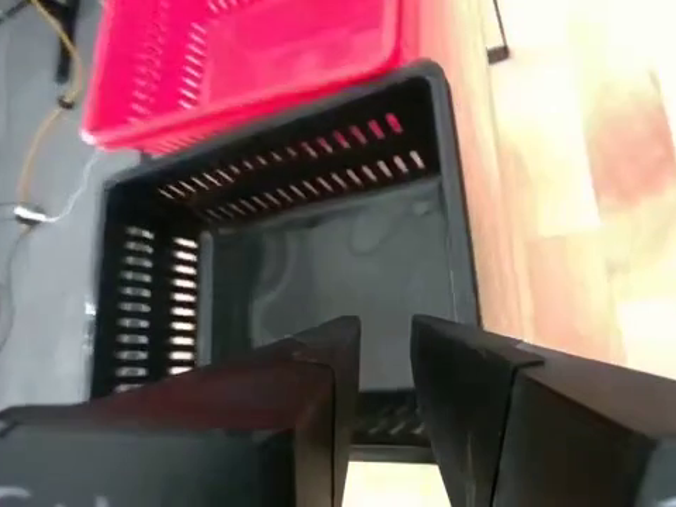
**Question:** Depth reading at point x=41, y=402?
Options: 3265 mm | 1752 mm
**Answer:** 1752 mm

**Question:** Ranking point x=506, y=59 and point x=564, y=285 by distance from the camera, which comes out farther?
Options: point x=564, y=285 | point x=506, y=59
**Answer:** point x=506, y=59

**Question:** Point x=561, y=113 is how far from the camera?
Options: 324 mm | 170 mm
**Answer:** 324 mm

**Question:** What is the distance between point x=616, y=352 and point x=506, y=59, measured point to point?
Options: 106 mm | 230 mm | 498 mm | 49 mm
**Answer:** 230 mm

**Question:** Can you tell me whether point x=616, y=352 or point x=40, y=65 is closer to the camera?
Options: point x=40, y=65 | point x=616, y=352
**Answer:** point x=616, y=352

